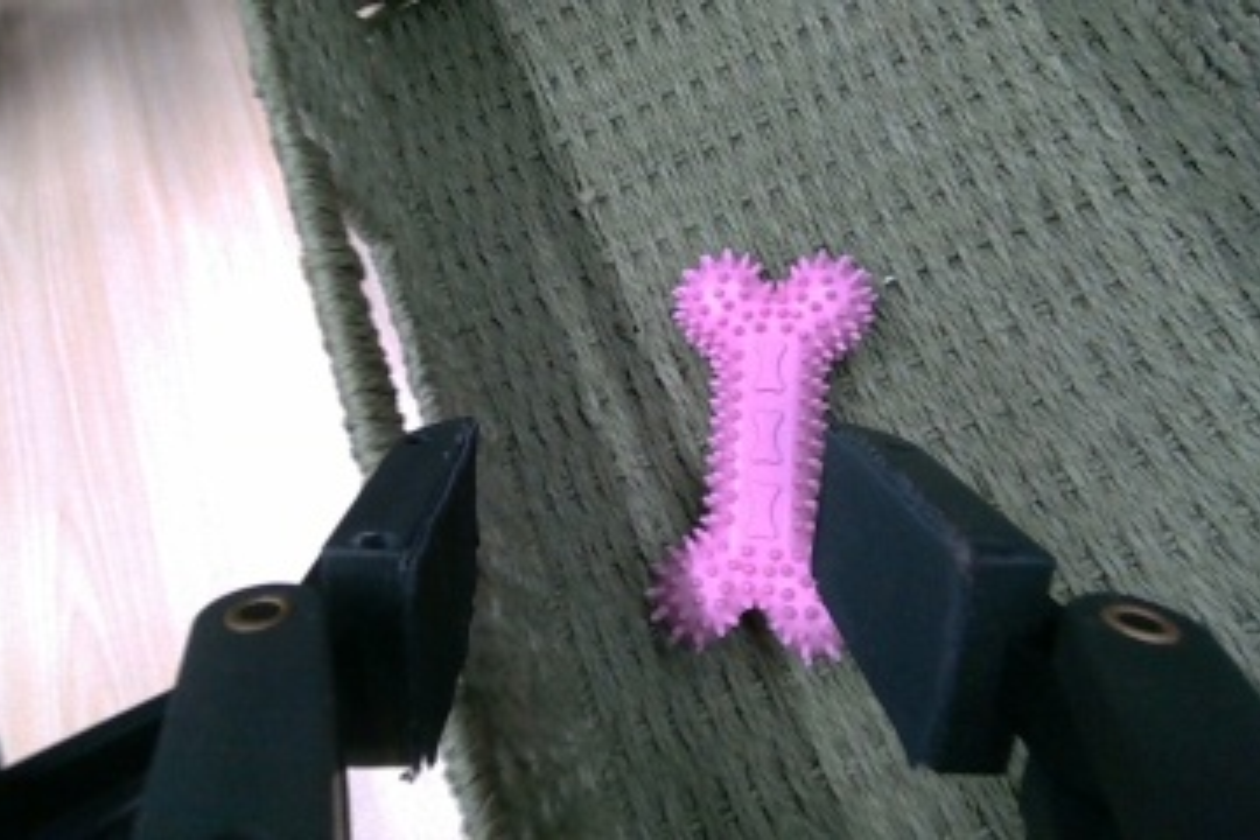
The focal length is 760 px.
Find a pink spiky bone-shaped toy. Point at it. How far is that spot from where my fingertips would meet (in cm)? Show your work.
Where the fingertips would meet: at (633, 464), depth ≈ 11.2 cm
Pink spiky bone-shaped toy: at (771, 330), depth ≈ 22.0 cm
Ahead = object depth - fingertip depth = 22.0 - 11.2 = 10.8 cm
Right of the fingertips ≈ 4.9 cm
Down from the fingertips ≈ -3.2 cm
Straight-line distance = sqrt(ahead^2 + right^2 + down^2) = sqrt(10.8^2 + 4.9^2 + (-3.2)^2) = 12.3 cm
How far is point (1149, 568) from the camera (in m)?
0.209
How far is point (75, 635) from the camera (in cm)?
28.2
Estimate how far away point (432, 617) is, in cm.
7.8
